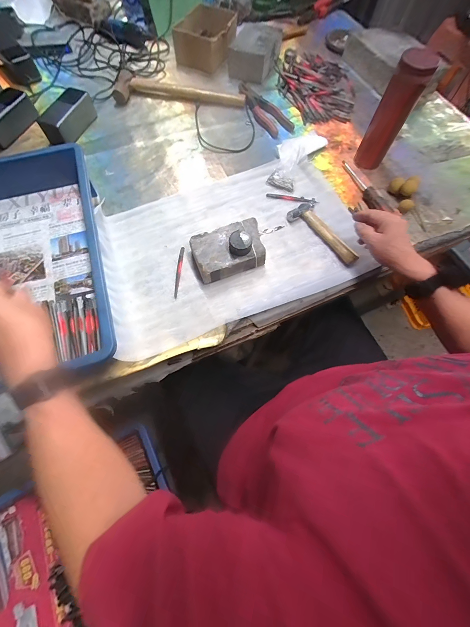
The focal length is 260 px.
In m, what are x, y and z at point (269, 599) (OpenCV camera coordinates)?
(0.016, 0.133, 0.121)

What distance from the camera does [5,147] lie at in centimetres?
57.4

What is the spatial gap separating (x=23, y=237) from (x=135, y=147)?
30.8 cm

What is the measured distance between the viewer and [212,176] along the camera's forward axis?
0.561 metres

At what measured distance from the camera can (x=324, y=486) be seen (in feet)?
0.552

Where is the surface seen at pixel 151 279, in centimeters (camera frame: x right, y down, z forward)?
(-15.0, -6.1, 46.8)

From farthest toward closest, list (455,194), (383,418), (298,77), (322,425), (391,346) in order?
(391,346)
(298,77)
(455,194)
(322,425)
(383,418)

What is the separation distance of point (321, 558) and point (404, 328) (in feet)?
3.562

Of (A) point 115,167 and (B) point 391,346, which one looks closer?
(A) point 115,167

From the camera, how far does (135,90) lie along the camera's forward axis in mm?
676

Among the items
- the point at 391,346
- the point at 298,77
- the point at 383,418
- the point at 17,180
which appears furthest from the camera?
the point at 391,346

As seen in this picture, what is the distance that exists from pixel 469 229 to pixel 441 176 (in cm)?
15.5

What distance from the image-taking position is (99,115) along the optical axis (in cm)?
65.3

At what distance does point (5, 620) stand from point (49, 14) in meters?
1.569

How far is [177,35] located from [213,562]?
1.045 meters

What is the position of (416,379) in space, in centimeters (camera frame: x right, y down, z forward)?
(16.8, 6.2, 24.2)

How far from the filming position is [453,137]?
0.628m

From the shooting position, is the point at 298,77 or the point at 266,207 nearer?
the point at 266,207

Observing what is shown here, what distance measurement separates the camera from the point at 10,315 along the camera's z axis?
265mm

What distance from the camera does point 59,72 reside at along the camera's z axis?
697mm

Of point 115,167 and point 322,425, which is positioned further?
point 115,167

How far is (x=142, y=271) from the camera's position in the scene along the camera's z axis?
0.473m

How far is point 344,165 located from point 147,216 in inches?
17.50
